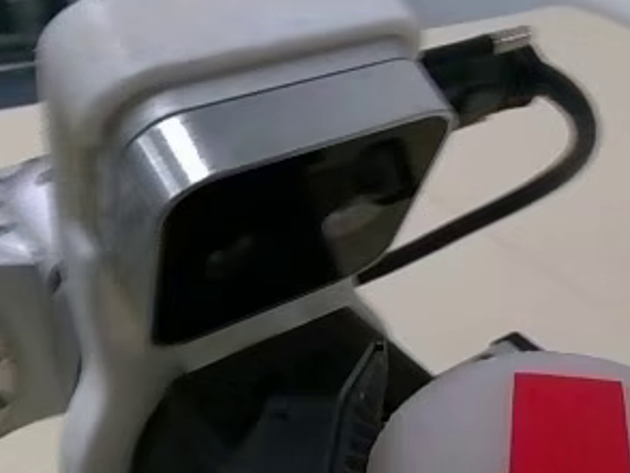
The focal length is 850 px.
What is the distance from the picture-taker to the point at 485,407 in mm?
81

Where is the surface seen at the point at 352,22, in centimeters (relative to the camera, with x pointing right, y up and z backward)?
(0.6, 3.0, -11.9)

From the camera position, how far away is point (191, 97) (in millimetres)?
111

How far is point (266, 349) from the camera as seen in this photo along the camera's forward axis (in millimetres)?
154

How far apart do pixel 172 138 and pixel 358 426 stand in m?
0.047

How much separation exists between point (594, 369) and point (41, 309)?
138mm

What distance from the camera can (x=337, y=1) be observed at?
0.399 ft

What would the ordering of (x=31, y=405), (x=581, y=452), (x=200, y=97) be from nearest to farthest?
(x=581, y=452)
(x=200, y=97)
(x=31, y=405)

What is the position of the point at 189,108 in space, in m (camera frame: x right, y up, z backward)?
(-0.015, 0.016, -0.110)

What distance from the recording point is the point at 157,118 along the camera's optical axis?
110mm

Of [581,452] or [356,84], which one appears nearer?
[581,452]

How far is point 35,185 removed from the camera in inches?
7.84

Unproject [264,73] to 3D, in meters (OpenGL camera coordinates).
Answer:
(-0.006, 0.021, -0.115)

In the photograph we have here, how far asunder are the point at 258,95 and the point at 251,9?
0.043 ft

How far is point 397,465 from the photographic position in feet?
0.255

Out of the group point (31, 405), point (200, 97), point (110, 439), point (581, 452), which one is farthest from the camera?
point (31, 405)

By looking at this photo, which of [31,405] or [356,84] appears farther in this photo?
[31,405]

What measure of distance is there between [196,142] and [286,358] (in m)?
0.056

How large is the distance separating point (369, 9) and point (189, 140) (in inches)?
1.32

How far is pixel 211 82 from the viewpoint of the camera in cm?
11.3

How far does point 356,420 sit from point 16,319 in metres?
0.128

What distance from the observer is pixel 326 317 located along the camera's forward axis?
0.528 ft
